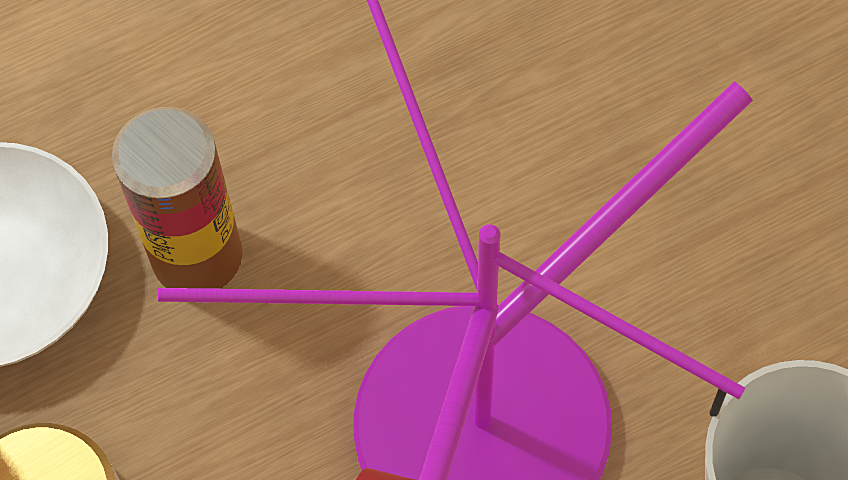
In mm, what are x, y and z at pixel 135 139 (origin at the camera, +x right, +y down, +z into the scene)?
(-148, -52, 888)

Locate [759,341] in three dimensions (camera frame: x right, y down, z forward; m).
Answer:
(0.190, 0.057, 0.978)

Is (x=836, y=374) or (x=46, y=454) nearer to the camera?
(x=836, y=374)

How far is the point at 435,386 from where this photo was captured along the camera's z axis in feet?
3.133

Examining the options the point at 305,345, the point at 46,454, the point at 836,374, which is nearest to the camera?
the point at 836,374

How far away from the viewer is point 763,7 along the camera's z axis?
3.522 feet

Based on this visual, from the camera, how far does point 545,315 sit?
0.987m

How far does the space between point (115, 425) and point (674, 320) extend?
1.050ft

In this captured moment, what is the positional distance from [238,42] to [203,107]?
5.0cm

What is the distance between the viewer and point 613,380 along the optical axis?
3.181 ft

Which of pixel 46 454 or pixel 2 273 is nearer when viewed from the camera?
pixel 46 454

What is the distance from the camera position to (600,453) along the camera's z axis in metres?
0.937

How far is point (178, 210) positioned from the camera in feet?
2.930

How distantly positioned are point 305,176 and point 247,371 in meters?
0.127

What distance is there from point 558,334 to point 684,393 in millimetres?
77

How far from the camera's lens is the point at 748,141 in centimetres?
103.3

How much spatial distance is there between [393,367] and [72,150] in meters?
0.243

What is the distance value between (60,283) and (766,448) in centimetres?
41.6

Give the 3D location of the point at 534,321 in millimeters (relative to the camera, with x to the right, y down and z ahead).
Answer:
(62, 46, 970)

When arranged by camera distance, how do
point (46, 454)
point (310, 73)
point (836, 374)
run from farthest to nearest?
point (310, 73) → point (46, 454) → point (836, 374)

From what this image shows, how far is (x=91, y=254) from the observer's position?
989 mm

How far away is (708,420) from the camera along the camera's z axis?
3.144 feet
